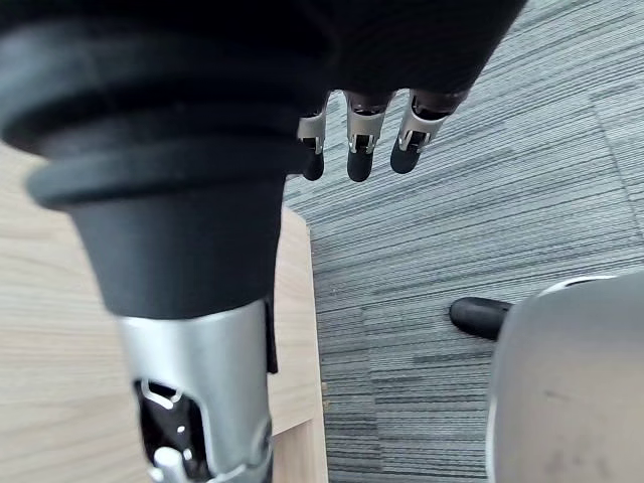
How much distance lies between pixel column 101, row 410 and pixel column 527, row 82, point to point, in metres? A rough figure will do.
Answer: Around 0.87 metres.
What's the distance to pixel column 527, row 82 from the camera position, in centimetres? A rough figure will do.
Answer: 61 centimetres, roughly.
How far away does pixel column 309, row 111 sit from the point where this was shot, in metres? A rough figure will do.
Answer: I'd estimate 0.06 metres.
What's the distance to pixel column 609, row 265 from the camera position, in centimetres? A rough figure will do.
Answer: Close to 48 centimetres.
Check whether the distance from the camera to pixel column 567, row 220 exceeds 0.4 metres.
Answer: yes
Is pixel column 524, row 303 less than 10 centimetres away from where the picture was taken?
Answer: no
